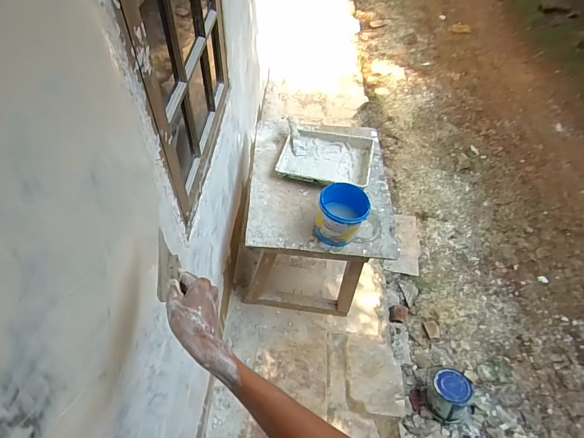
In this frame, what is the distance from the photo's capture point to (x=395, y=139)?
2.73 meters

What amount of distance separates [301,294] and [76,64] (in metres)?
1.38

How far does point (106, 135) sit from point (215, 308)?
27.1cm

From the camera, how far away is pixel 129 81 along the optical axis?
0.52m

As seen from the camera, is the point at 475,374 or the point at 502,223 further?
the point at 502,223

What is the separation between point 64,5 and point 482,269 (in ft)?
7.35

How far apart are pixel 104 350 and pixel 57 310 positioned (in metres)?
0.15

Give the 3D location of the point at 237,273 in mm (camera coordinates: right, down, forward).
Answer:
(-274, 269, 1739)

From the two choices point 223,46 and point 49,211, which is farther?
point 223,46

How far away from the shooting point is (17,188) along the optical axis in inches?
12.24

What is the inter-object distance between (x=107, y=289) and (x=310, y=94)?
8.157ft

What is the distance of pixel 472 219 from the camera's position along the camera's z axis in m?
2.29

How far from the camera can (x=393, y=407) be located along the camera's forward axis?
1468 mm

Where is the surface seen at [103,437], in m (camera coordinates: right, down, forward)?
(-0.287, 0.332, 0.523)

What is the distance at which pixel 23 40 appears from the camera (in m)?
0.30

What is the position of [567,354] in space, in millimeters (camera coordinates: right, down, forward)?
(1367, 678, 1856)

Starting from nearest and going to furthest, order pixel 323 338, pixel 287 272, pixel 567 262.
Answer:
pixel 323 338, pixel 287 272, pixel 567 262

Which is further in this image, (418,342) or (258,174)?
(418,342)

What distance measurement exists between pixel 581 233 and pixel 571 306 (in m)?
0.57

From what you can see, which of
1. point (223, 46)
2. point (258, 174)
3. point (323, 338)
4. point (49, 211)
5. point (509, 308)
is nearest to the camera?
point (49, 211)

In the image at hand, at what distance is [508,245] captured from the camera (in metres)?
2.21

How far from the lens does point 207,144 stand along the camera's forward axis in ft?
3.42

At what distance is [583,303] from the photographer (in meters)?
2.06
